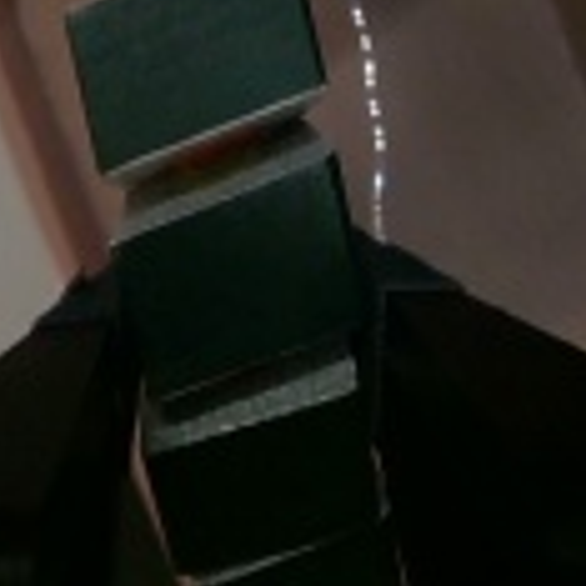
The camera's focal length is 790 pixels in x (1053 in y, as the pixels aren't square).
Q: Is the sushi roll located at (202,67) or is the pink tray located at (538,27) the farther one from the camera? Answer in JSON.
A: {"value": "pink tray"}
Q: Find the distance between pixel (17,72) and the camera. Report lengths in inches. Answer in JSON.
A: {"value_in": 7.8}
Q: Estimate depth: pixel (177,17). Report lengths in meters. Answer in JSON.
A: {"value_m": 0.103}
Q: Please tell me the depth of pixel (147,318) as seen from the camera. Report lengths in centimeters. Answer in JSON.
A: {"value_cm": 10.4}
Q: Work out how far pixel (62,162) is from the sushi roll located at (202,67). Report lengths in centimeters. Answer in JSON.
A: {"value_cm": 11.3}
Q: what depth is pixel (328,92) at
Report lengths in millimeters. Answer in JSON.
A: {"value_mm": 210}
